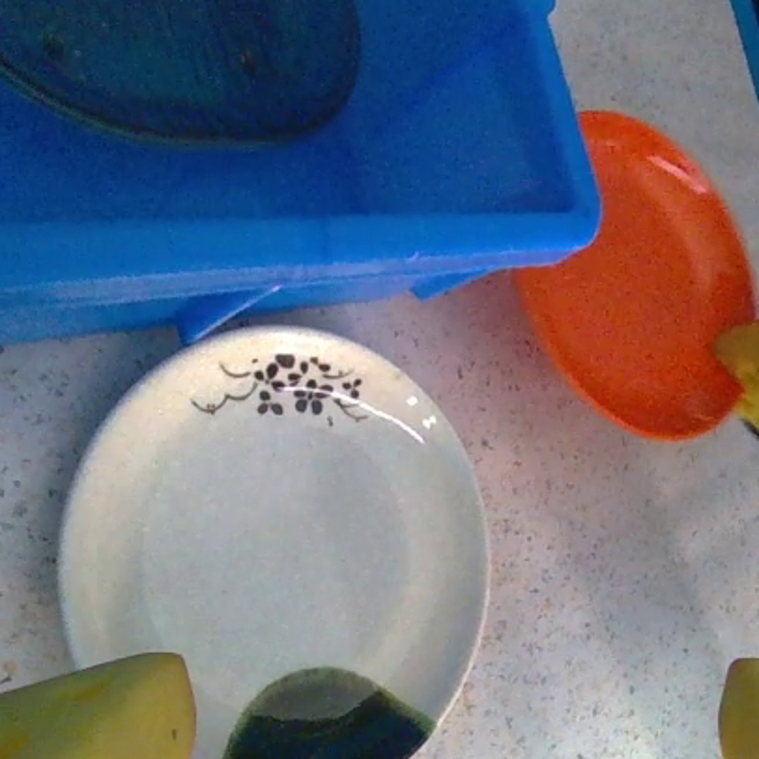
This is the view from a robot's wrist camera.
Work out how far left or right the cream plate at x=268, y=543 is from the claw.
a. right by 6.3 centimeters b. left by 6.3 centimeters

b. left by 6.3 centimeters

How far forward of the tool tip is the cream plate at x=268, y=543, along the tool axis?
a. 3.2 centimeters b. 1.6 centimeters c. 13.1 centimeters d. 6.5 centimeters

c. 13.1 centimeters

